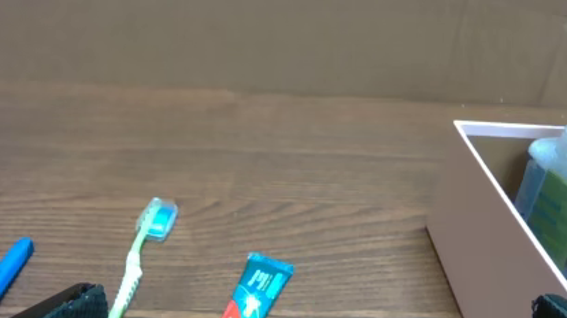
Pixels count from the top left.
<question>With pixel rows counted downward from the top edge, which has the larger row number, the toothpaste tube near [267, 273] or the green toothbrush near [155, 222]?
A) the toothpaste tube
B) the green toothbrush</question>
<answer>A</answer>
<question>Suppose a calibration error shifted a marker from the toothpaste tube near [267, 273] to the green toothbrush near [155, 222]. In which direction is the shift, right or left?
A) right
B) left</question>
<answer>B</answer>
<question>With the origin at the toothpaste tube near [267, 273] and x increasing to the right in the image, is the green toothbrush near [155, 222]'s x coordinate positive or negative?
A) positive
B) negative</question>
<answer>B</answer>
